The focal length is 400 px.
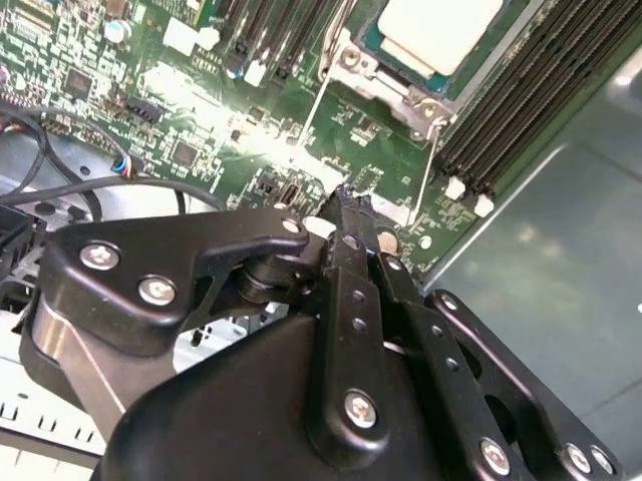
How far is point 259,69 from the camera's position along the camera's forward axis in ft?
0.570

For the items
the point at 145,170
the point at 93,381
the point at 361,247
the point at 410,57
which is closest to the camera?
the point at 93,381

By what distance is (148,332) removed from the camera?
65mm

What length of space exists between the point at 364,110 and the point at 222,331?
12.8 centimetres

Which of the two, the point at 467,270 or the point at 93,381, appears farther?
the point at 467,270

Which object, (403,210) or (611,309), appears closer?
(611,309)

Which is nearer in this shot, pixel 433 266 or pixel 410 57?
pixel 410 57

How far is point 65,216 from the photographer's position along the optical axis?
0.249 m

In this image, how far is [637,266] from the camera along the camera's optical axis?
0.144 meters

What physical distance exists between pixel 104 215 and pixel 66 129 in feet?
0.204

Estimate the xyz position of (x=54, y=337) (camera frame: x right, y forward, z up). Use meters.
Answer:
(-0.046, 0.069, -0.017)

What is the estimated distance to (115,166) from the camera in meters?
0.199

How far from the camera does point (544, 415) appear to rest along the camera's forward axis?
87 mm

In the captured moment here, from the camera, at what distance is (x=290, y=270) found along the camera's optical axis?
11.2 centimetres

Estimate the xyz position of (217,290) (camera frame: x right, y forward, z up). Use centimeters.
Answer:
(-2.5, 9.8, -1.3)

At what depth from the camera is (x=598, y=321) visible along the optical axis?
0.148m

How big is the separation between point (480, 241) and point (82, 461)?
26.0 cm

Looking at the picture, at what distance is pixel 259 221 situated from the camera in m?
0.110

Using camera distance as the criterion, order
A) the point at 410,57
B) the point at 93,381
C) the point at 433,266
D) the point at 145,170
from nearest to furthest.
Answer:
the point at 93,381 < the point at 410,57 < the point at 145,170 < the point at 433,266

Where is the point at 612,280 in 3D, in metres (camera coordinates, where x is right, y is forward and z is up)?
(0.112, 0.150, -0.016)

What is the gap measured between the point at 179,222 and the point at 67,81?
0.509 feet

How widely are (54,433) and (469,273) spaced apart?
0.795 feet

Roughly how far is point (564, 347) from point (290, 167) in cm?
15.2
